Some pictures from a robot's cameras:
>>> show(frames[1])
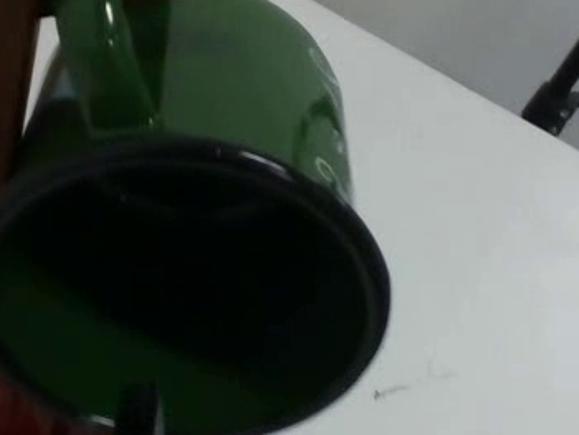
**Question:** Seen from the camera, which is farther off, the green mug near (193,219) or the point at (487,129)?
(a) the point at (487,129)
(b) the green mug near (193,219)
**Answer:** a

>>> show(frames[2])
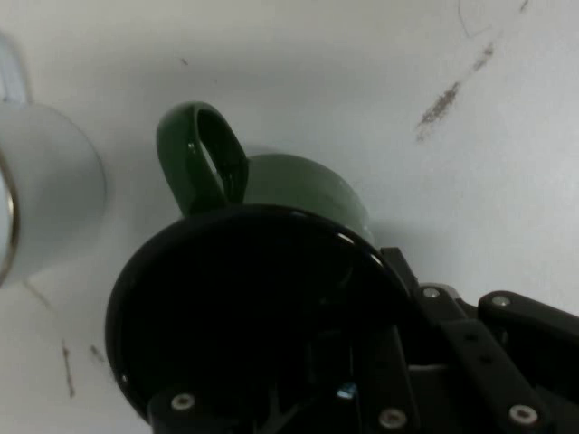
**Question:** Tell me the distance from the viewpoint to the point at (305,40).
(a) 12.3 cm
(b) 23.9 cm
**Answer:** b

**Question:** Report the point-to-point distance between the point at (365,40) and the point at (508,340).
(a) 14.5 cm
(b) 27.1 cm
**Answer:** a

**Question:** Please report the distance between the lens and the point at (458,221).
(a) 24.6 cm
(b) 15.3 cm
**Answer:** a

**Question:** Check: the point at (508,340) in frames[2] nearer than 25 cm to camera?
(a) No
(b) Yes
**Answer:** b

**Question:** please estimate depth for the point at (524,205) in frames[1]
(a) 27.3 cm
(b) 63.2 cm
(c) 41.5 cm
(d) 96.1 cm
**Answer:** b

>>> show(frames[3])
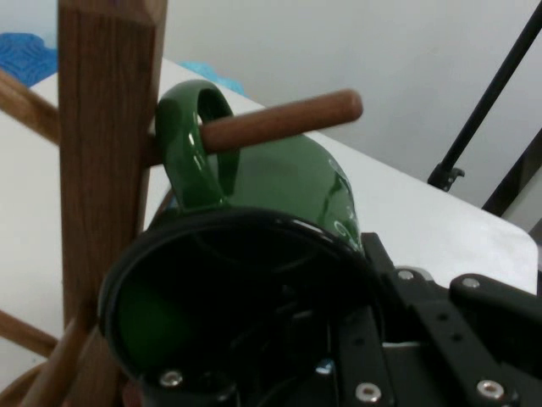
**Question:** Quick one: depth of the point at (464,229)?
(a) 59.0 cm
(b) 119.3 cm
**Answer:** a

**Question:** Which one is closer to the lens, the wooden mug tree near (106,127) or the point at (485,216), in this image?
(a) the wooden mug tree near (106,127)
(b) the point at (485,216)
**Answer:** a

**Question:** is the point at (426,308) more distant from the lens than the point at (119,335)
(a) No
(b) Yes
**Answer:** a

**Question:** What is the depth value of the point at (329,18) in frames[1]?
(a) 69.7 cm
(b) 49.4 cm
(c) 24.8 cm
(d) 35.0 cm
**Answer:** a

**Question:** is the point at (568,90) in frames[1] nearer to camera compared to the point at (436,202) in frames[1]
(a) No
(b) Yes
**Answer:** a

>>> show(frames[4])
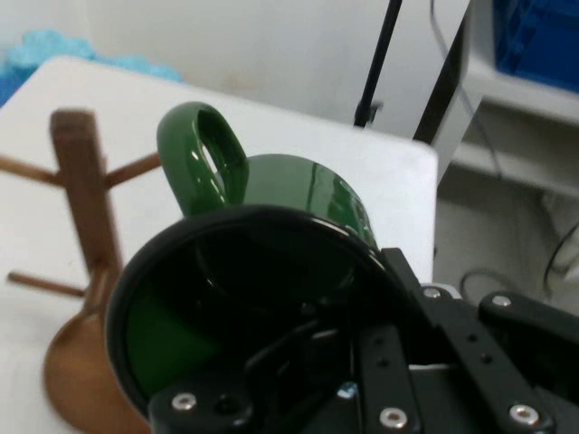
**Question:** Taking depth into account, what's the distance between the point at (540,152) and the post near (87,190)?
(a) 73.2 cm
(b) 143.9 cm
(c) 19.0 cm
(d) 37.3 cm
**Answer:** b

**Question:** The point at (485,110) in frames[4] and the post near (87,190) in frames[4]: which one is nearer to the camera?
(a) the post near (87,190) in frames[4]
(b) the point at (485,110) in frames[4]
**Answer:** a

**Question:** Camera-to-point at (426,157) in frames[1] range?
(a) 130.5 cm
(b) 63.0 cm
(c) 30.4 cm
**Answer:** b

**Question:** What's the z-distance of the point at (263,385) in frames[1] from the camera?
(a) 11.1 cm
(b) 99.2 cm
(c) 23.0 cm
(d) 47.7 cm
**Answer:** c

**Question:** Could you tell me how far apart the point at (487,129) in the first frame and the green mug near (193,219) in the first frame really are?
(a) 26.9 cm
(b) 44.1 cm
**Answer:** b

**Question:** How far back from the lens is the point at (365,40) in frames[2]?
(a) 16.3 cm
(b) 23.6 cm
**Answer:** b

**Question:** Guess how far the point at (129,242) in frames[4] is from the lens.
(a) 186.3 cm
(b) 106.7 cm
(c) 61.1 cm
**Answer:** c

